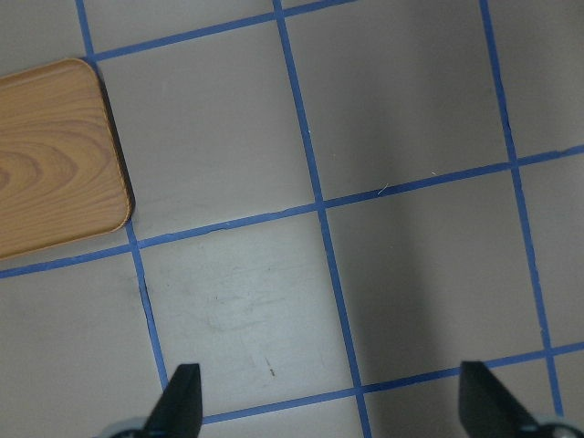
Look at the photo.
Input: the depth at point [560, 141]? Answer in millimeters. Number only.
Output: 513
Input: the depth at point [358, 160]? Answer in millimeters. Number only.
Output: 522
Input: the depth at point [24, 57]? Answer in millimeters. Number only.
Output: 530
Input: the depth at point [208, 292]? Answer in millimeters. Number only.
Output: 536
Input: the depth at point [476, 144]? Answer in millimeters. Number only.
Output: 516
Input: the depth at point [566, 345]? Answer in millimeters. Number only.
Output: 524
